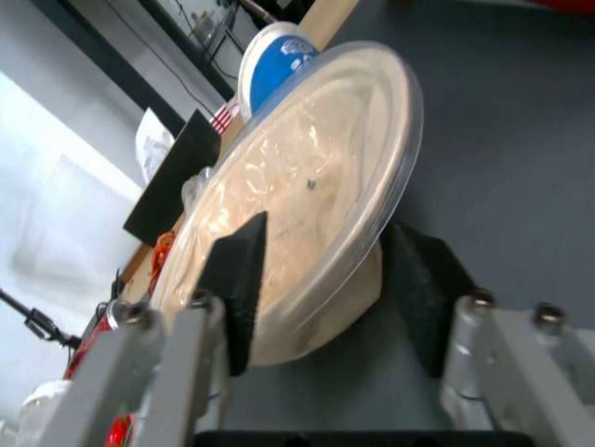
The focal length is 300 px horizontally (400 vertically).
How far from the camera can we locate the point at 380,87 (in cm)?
12.7

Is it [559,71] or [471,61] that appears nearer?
[559,71]

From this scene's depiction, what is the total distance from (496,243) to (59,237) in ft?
3.042

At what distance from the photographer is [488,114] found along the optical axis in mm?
158

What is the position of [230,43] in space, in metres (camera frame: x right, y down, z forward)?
(-0.355, -0.719, 1.598)

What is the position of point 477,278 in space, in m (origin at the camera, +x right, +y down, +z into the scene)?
(0.076, 0.017, 0.126)

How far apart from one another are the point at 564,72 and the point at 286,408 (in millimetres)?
188

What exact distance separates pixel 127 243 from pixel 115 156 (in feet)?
0.519

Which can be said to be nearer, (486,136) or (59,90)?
(486,136)

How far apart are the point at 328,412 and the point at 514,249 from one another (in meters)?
0.101

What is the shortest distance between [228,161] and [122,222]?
1.937 ft

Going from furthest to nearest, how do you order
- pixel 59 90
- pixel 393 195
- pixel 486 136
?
1. pixel 59 90
2. pixel 486 136
3. pixel 393 195

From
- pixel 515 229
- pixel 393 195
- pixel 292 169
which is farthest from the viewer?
pixel 292 169

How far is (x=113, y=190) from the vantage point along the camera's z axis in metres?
0.674

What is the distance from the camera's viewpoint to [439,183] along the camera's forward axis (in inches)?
6.41

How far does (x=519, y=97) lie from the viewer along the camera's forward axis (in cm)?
14.8

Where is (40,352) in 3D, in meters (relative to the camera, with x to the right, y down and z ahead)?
(-0.788, 0.294, 0.923)

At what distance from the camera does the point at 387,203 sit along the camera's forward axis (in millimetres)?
96

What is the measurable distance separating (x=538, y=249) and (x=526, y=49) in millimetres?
92

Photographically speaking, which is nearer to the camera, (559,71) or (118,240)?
(559,71)

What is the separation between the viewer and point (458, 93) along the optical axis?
18.1 centimetres

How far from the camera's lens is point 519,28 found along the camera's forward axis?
16.6 centimetres

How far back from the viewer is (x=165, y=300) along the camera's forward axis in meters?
0.222
